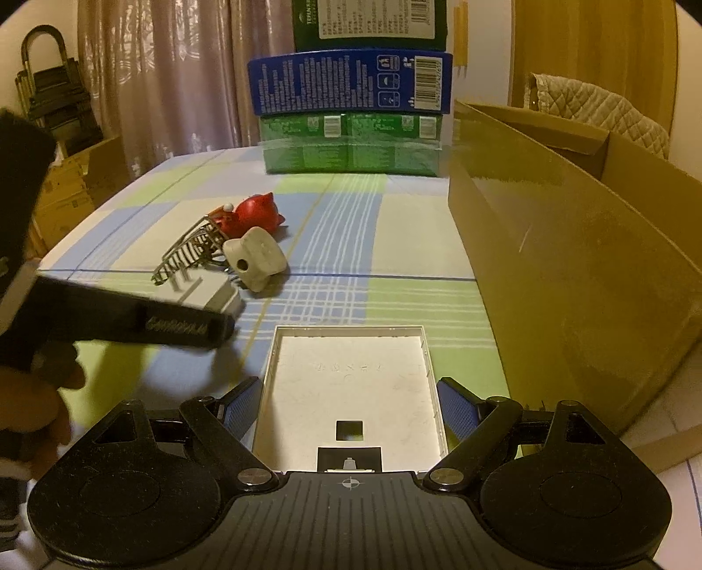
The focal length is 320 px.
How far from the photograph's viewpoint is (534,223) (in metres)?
0.138

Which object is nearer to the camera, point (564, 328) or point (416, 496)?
point (416, 496)

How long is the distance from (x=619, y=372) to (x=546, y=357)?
54 millimetres

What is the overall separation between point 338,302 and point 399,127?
29.8cm

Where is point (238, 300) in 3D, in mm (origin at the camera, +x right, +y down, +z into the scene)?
(-83, -2, 235)

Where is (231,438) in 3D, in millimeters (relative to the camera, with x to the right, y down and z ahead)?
(-28, 32, 71)

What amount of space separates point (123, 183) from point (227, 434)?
1.378m

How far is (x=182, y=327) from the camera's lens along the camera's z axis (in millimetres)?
129

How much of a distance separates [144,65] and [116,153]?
66.0cm

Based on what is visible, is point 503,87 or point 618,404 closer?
point 618,404

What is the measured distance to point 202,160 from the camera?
590mm

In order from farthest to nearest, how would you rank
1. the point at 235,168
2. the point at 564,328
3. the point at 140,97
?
1. the point at 140,97
2. the point at 235,168
3. the point at 564,328

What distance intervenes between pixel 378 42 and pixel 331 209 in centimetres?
24.4

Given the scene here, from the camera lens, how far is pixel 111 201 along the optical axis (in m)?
0.476

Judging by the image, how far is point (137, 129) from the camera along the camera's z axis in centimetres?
130.4

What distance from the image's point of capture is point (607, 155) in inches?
11.09

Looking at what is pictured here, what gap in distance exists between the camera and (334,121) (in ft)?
1.345

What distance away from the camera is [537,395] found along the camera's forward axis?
13.4 cm

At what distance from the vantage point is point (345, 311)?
0.237 meters

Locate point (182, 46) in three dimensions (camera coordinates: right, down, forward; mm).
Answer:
(-792, -1214, 1037)

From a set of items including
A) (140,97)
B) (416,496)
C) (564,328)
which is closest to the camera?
(416,496)

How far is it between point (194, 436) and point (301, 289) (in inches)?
7.56
